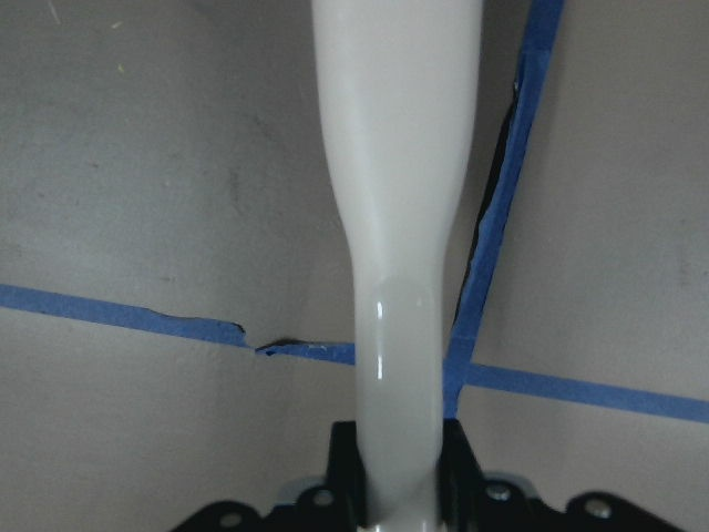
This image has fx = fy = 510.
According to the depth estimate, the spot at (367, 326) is 12.7 centimetres from the camera.
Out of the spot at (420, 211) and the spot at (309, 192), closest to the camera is the spot at (420, 211).
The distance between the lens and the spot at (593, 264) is 18.6 centimetres.
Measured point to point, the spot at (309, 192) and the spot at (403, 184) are 6.8 centimetres apart.
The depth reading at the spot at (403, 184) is 12.0 centimetres.
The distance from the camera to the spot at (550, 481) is 21.9 centimetres.
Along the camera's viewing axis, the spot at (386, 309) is 12.5 centimetres out.
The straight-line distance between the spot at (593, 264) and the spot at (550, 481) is 9.9 centimetres.
